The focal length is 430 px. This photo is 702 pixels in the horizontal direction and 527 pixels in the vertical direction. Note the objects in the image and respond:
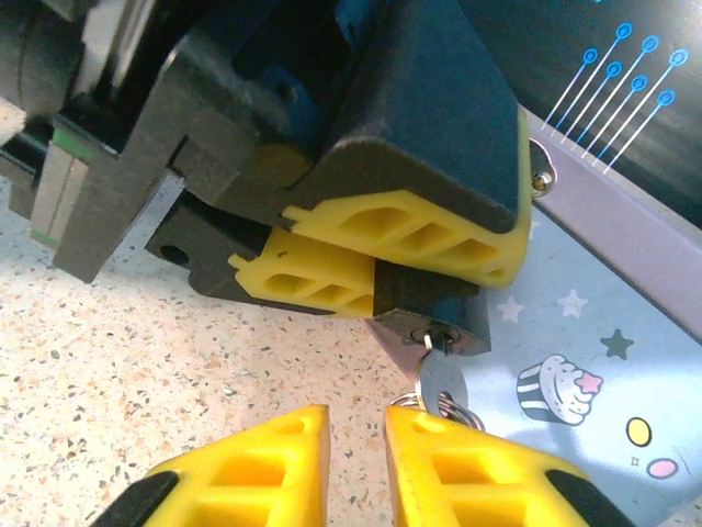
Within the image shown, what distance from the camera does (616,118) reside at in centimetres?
55.1

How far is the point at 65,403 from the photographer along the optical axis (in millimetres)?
154

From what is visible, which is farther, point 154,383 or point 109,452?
point 154,383

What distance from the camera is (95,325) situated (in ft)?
0.586

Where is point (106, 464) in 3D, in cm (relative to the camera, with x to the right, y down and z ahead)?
(-8.4, 6.7, 14.5)

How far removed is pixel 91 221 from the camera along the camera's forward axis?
0.231 ft

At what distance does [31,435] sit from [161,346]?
5.2 cm

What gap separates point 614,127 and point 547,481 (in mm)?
624

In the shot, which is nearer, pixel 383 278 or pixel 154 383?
pixel 383 278

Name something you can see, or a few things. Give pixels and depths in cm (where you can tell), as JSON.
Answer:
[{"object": "key", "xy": [439, 379]}, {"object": "small dark padlock", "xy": [431, 307], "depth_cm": 8.8}]

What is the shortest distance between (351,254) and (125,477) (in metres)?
0.119

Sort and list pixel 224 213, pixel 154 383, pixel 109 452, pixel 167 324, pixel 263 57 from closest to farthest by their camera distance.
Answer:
pixel 263 57 → pixel 224 213 → pixel 109 452 → pixel 154 383 → pixel 167 324

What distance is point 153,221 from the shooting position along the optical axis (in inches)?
9.05

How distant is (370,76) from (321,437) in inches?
2.42

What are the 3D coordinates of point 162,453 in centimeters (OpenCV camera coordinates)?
(-6.8, 6.7, 15.2)

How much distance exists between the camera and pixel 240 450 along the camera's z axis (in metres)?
0.071

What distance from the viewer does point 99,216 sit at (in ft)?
0.226

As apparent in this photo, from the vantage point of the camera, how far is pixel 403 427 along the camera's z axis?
0.257ft
